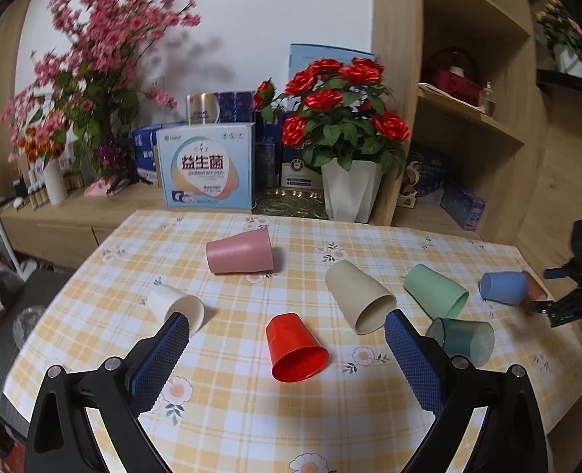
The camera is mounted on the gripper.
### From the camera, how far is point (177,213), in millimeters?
584

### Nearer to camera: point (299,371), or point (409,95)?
point (299,371)

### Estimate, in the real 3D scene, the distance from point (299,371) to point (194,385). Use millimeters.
128

